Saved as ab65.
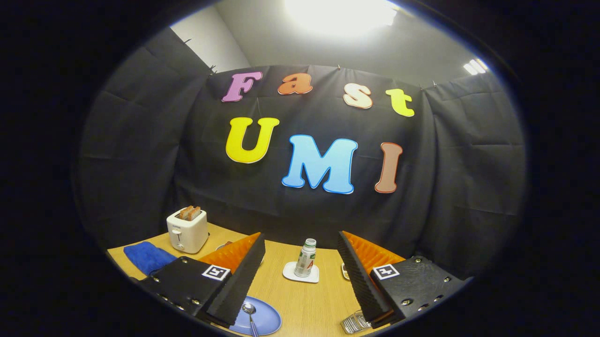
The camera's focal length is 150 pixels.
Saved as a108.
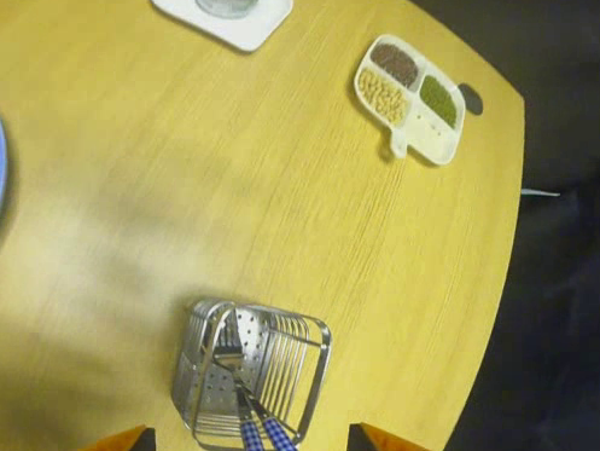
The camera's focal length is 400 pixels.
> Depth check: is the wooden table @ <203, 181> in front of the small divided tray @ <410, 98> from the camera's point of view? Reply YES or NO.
YES.
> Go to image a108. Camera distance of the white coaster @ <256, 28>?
Approx. 37.4 centimetres.
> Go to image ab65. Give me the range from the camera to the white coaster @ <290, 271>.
Approx. 49.4 centimetres.
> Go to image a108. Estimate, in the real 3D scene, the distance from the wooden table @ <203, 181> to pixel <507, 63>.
Approx. 57.0 centimetres.
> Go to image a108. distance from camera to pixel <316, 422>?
Approx. 32.9 centimetres.
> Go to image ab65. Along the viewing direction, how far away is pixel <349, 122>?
Approx. 71.6 centimetres.
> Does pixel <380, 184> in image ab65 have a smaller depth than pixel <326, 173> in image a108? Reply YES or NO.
NO.
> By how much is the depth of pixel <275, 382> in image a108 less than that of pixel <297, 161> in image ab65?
43.1 centimetres.
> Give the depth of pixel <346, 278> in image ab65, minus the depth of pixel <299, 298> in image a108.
10.8 centimetres.
